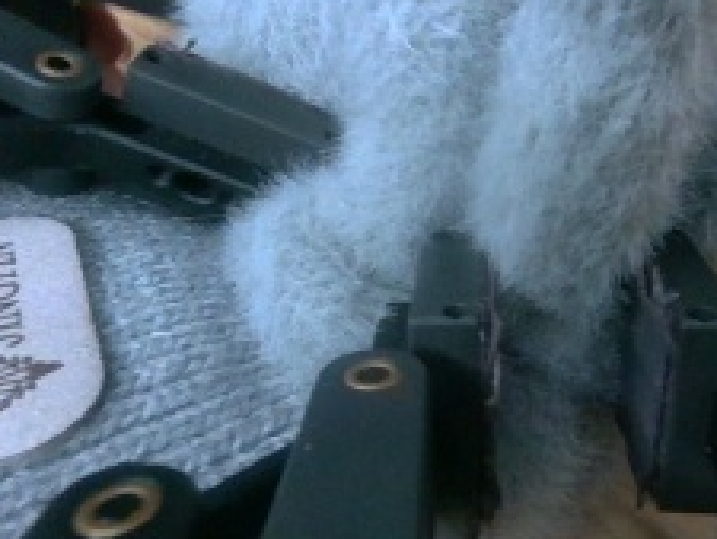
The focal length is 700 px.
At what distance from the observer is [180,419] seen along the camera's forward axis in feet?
0.320

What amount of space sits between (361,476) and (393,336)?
27 mm

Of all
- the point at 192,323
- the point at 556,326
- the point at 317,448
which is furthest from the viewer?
the point at 192,323

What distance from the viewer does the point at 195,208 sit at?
10.2 centimetres

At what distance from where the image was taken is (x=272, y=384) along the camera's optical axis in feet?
0.333

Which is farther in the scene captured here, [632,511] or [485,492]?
[632,511]

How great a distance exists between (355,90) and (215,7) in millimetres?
28

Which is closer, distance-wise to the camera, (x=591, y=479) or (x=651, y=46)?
(x=651, y=46)

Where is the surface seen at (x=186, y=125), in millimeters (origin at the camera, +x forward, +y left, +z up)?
(90, 21, 18)

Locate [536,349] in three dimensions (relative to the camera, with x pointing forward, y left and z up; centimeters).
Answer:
(8.3, -2.2, -1.0)

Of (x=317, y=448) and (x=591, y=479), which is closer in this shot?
(x=317, y=448)

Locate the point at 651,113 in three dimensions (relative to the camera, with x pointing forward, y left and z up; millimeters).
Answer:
(72, -32, 17)

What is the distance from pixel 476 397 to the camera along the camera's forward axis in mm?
71

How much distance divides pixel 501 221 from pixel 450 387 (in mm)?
22

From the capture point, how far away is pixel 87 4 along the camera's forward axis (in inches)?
6.01

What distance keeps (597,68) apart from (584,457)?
49 millimetres

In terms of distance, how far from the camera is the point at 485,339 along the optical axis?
70mm

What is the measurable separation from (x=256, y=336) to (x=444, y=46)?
0.161ft

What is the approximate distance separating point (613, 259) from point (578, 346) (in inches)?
0.46

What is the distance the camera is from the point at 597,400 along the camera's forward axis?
0.085 meters

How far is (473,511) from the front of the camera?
3.00 inches

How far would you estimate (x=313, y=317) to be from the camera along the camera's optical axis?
0.096 m

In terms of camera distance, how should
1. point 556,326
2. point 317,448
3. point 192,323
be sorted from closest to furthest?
1. point 317,448
2. point 556,326
3. point 192,323
